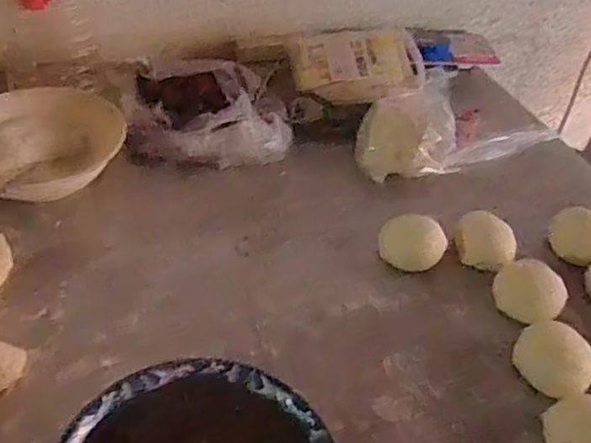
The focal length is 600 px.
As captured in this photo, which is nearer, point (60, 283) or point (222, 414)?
point (222, 414)

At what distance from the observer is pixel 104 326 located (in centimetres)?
49.3

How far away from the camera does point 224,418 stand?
15.68 inches

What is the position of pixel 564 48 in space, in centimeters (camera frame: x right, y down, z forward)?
(45.9, -29.5, 103.0)

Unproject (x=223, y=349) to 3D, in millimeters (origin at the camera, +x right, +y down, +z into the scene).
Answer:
(-58, 104, 487)

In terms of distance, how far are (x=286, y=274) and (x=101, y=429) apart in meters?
0.229

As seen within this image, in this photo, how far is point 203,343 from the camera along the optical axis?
0.488 m

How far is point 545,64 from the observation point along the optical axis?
1.051 metres

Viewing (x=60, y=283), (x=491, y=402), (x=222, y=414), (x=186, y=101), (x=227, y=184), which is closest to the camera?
(x=222, y=414)

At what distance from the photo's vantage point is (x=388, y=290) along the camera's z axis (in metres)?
0.556

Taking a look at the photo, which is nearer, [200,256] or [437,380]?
[437,380]

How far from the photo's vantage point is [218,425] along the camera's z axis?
1.297 feet

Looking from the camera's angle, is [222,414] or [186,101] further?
[186,101]

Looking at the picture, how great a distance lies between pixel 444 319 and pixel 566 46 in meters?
0.701

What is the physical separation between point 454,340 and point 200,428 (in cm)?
24.1

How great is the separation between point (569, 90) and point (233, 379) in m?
0.909

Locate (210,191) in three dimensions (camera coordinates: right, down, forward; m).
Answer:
(-0.090, -0.032, 0.640)

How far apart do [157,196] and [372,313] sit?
0.838 ft

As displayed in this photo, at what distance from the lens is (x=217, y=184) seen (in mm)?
652

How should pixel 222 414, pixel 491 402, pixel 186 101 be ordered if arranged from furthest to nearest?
1. pixel 186 101
2. pixel 491 402
3. pixel 222 414

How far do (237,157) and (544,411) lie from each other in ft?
1.249

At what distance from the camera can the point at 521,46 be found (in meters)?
1.013

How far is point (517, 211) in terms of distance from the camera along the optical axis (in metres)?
0.656
